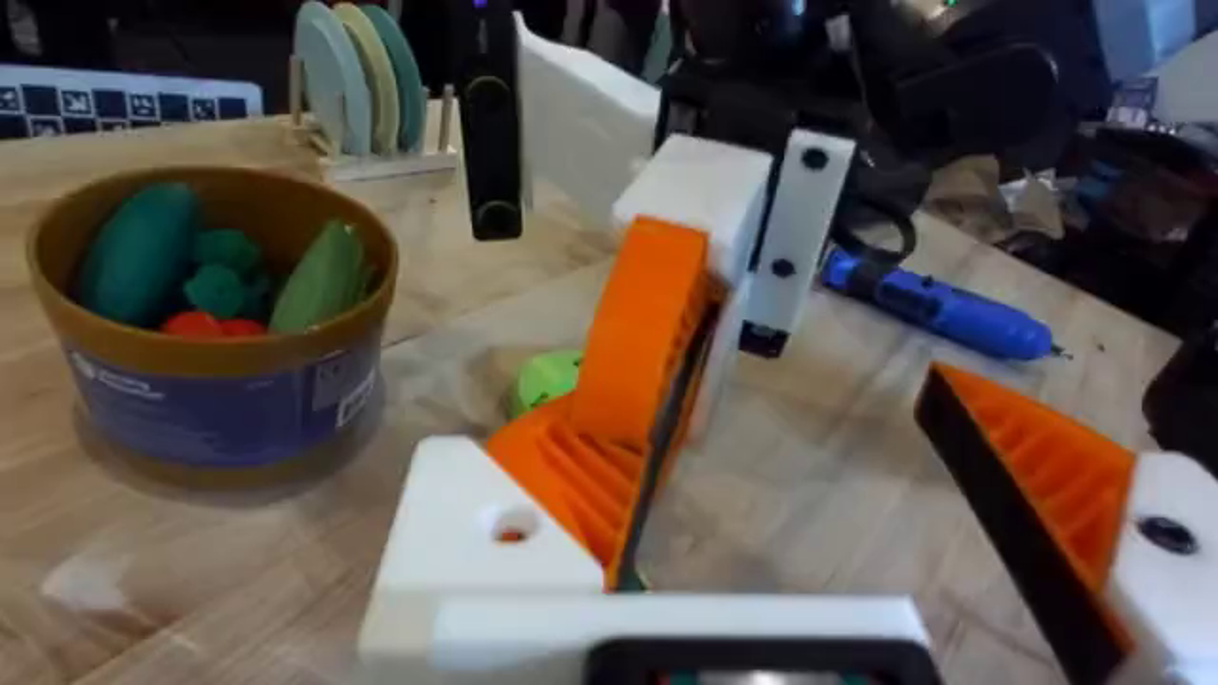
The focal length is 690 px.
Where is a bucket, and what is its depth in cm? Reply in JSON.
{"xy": [231, 402], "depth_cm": 27.1}
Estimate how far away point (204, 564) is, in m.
0.288
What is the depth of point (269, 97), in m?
2.982
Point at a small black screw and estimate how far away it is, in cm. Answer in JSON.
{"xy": [1165, 531], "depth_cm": 11.1}
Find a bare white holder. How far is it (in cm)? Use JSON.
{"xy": [345, 168], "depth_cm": 57.2}
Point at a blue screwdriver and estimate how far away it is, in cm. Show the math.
Position in the image: (941, 307)
Opposite edges: (936, 332), (953, 287)
Size in the image = √((953 - 936)² + (332 - 287)²) = 48 px
Physical size ≈ 4.2 cm
Distance from the camera = focal length · physical size / size in the image = 690 · 4.2 / 48 = 60.4 cm
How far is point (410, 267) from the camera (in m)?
0.500
